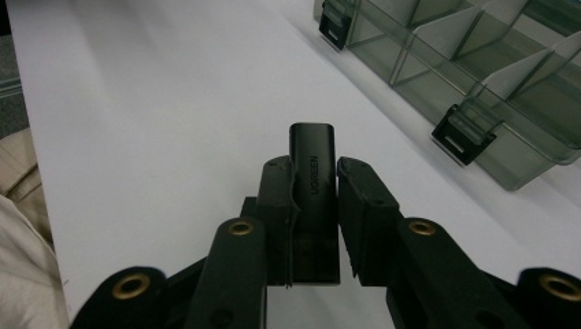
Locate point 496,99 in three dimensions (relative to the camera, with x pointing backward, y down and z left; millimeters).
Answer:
(-143, -31, -100)

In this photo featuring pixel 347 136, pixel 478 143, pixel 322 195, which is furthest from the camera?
pixel 347 136

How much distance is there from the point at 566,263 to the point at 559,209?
0.032 metres

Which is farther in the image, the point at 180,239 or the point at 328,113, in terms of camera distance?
the point at 328,113

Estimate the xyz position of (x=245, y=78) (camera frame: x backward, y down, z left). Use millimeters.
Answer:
(-199, -57, 29)

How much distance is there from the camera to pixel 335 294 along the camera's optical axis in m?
0.127

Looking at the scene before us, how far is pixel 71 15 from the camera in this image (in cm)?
22.6

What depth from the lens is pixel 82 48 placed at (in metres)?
0.206

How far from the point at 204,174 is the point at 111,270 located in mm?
59

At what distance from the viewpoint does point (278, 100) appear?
0.190 metres

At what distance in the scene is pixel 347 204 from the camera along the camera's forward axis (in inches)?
3.29

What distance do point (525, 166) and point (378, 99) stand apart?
8.9 cm

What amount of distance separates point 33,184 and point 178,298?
0.233 m

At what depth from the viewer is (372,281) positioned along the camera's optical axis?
77mm

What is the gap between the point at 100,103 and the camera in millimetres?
179

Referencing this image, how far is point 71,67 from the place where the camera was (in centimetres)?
19.5

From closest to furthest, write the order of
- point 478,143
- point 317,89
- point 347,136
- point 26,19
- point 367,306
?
point 367,306 → point 478,143 → point 347,136 → point 317,89 → point 26,19

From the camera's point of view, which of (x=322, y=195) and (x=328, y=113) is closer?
(x=322, y=195)

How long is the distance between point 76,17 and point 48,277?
188 millimetres

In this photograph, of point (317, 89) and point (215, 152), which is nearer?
point (215, 152)

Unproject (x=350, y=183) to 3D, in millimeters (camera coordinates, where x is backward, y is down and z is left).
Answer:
(-82, 5, -17)

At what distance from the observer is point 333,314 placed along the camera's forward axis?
0.123m

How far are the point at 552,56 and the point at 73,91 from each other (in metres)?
0.285
